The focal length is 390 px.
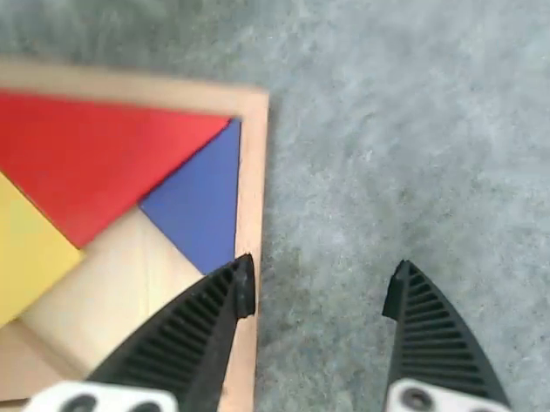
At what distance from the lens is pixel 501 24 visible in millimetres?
181

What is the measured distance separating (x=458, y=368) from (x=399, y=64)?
13.1cm

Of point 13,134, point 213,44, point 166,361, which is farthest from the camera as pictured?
point 213,44

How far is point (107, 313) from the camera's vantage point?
0.467 feet

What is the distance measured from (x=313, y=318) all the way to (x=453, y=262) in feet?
0.23

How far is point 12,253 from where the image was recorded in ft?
0.42

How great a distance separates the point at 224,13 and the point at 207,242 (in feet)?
0.29

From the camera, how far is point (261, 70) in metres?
0.16

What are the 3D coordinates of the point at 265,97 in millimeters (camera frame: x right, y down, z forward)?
(-4, -42, 152)

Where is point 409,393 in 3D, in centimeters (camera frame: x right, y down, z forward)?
(2.5, 3.5, 7.2)

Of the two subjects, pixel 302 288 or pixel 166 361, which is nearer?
pixel 166 361

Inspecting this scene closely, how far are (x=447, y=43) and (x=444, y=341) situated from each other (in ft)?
0.46

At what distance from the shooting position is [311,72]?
0.529ft

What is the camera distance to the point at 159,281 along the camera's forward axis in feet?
0.48

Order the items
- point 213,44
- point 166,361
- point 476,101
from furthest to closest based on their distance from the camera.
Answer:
point 476,101 > point 213,44 > point 166,361

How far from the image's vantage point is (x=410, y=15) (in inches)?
6.73

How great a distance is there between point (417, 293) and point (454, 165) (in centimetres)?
9.1

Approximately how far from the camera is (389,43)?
0.554 feet

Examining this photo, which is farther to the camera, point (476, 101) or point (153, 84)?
point (476, 101)

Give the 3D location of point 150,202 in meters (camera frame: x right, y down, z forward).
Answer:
(-0.045, -0.001, 0.145)

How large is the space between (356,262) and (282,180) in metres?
0.05

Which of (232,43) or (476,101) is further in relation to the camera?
(476,101)

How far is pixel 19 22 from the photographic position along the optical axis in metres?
0.14
